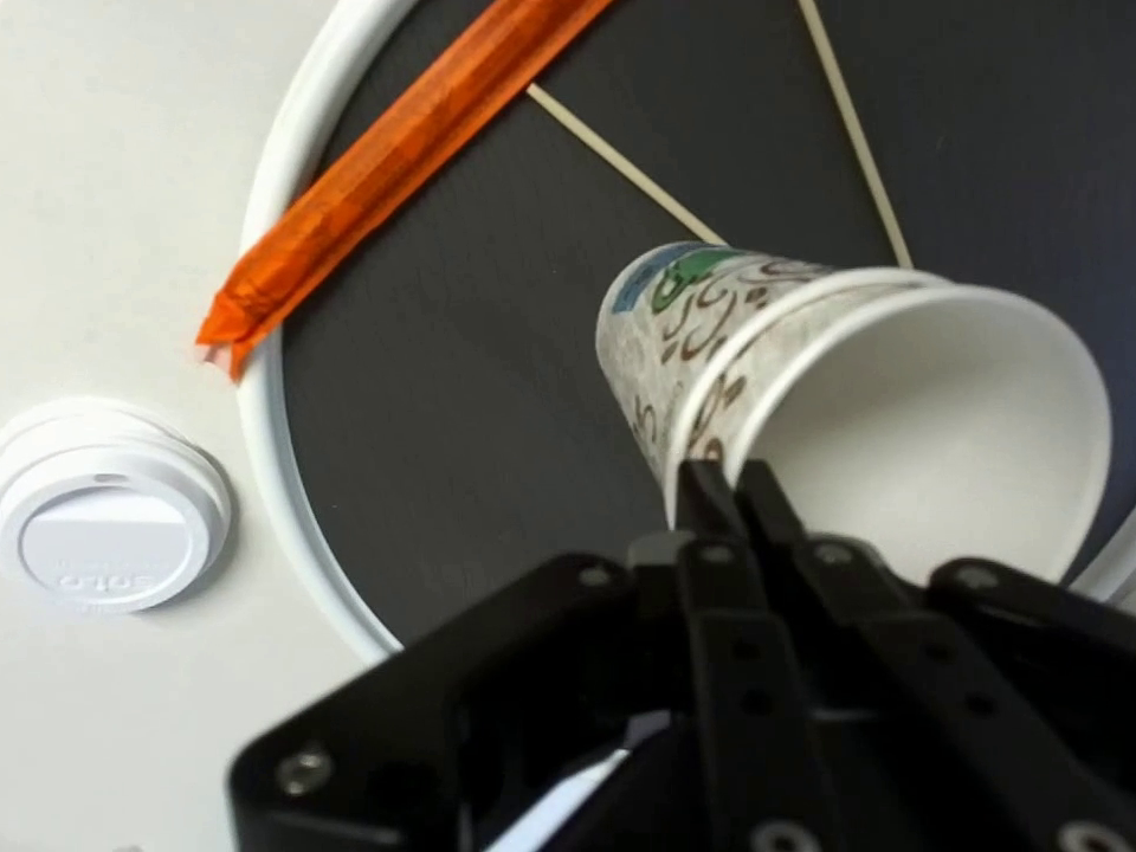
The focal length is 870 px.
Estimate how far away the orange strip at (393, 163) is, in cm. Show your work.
True size ≈ 2.5 cm
Edge pixels: (363, 134), (418, 188)
Apparent size = √((418 − 363)² + (188 − 134)²) = 77 px
Distance = focal length × true size / apparent size = 870 × 2.5 / 77 = 28.2 cm
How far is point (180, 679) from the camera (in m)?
0.414
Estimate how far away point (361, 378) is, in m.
0.344
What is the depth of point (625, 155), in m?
0.324
